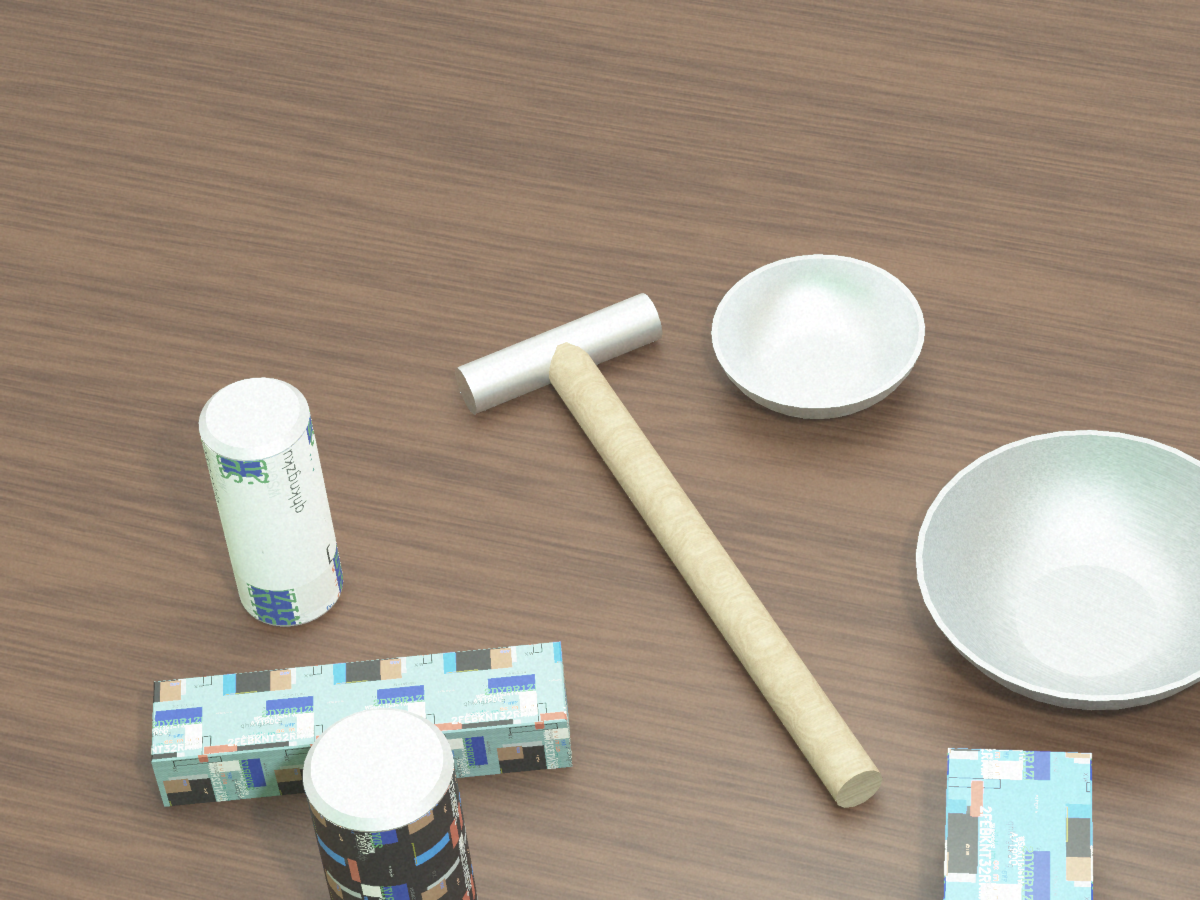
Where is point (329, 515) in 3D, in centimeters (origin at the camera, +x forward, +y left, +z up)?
(155.6, 13.4, -3.2)

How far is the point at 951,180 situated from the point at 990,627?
0.33 meters

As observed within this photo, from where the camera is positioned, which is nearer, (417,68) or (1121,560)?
(1121,560)

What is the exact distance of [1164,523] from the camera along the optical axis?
1.56 m

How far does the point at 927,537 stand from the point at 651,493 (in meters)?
0.15

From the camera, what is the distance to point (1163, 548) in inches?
61.54

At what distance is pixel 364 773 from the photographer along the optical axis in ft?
4.49

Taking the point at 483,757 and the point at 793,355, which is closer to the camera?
the point at 483,757

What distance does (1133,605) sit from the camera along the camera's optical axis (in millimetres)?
1551

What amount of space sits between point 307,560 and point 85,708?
13.3 centimetres

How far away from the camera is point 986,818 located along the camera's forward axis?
1.39m

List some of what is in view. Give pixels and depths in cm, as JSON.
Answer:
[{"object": "can", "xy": [388, 809], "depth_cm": 135.5}]

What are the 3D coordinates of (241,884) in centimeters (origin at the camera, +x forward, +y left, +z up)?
(148.2, 16.9, -20.4)

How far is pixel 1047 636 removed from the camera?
60.69 inches

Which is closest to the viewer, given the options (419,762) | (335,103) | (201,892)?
(419,762)

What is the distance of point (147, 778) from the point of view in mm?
1527

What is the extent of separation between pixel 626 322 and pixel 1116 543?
28.8 centimetres

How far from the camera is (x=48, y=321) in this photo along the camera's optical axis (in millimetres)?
1740
